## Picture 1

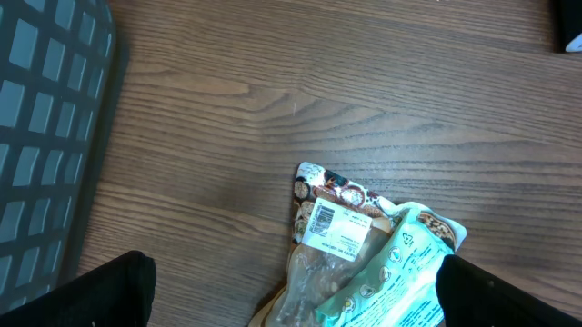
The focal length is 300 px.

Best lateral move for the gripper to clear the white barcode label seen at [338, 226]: left.
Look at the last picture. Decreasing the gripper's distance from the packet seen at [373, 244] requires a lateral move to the right.
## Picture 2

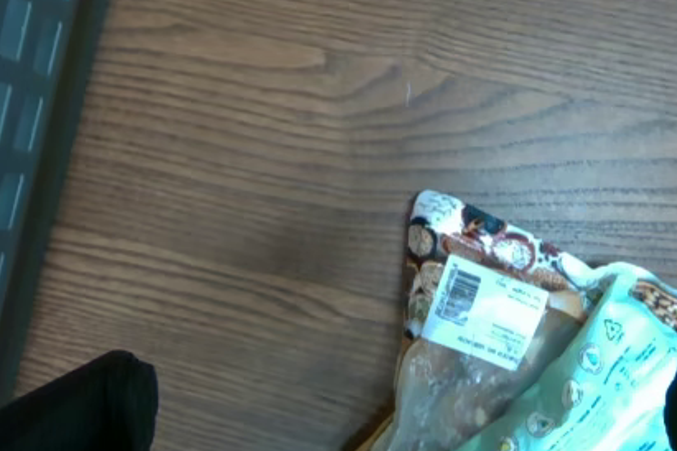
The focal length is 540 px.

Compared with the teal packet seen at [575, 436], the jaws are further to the left in the image.
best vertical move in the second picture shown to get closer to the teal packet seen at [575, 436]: down
